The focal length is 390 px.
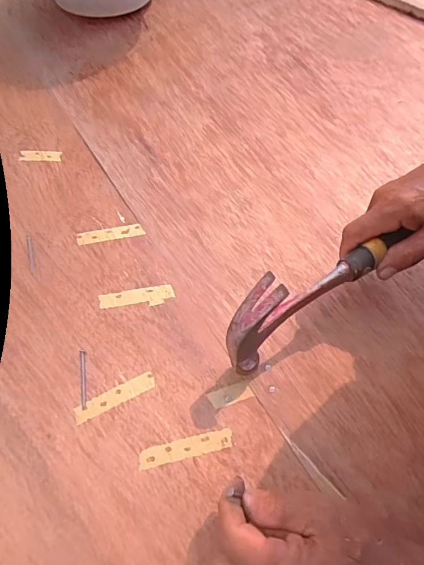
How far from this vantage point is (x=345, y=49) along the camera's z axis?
0.586 m

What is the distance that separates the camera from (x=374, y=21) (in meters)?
0.619

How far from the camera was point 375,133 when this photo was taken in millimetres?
508

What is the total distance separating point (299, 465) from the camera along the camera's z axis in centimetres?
33.3

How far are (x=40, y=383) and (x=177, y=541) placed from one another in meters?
0.182

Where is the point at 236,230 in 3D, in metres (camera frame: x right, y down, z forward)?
(0.028, -0.058, 0.440)

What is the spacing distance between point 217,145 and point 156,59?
0.183 metres

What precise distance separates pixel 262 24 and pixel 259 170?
28.9cm

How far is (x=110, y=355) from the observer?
37.8 cm

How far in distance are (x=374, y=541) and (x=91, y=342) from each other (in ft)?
0.916

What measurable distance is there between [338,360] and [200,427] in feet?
0.474

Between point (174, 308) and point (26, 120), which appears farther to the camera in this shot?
point (26, 120)

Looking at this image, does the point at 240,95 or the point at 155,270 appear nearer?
the point at 155,270

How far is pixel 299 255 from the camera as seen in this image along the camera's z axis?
42.7 cm

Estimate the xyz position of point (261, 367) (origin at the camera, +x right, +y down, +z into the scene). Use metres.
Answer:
(0.047, 0.081, 0.373)

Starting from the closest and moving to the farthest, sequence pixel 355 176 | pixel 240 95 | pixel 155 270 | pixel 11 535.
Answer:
pixel 11 535, pixel 155 270, pixel 355 176, pixel 240 95

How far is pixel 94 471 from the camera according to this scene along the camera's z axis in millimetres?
332

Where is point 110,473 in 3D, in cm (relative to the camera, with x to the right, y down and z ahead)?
(-8.6, 16.2, 33.3)

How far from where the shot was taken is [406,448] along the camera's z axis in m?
0.340

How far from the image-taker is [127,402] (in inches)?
14.11

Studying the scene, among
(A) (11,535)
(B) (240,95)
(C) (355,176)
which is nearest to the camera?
(A) (11,535)

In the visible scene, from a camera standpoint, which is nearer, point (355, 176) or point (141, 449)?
point (141, 449)

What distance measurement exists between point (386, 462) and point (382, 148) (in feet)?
1.213
